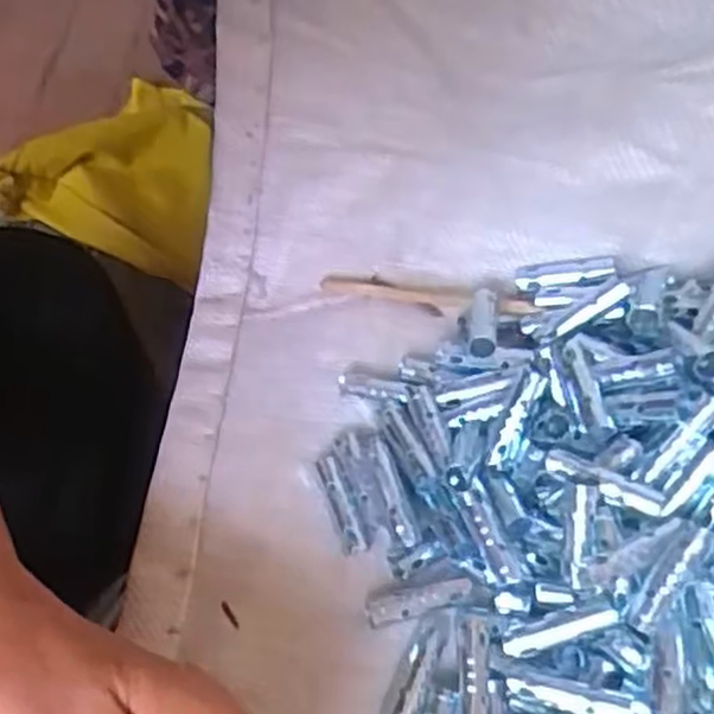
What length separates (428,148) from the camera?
347 mm

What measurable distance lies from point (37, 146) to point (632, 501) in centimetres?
80.9

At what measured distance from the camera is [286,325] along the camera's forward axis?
37.5 centimetres

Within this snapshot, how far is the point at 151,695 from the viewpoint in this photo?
0.701 ft

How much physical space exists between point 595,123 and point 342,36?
96 millimetres

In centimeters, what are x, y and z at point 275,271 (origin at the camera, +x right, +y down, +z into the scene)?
(-3.9, -3.9, 38.2)

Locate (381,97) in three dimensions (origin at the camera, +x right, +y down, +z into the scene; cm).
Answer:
(0.7, -9.9, 33.2)

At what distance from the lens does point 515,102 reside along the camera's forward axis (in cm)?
31.9

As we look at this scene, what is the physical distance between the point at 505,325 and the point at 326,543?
124 mm

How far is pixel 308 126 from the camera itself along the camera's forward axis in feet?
1.140

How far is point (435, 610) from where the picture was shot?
1.030 ft

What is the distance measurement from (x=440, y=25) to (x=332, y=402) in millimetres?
147

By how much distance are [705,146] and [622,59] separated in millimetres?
51

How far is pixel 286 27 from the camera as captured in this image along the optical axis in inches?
12.34

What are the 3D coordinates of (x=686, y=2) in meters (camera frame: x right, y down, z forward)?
(0.092, -0.102, 0.267)

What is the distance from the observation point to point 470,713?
0.291 m

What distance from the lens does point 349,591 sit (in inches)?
12.45

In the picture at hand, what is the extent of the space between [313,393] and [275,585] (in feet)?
0.272
